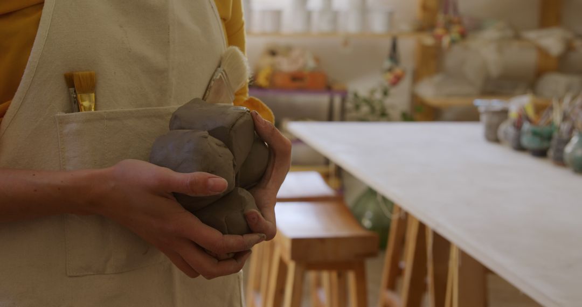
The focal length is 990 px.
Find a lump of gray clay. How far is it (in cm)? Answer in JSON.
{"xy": [194, 160], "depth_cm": 140.2}
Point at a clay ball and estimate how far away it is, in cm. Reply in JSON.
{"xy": [217, 157], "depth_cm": 141.9}
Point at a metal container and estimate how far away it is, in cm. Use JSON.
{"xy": [492, 117], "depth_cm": 285.1}
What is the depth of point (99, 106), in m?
1.487
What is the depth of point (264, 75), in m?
4.000
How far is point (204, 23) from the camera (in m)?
1.575
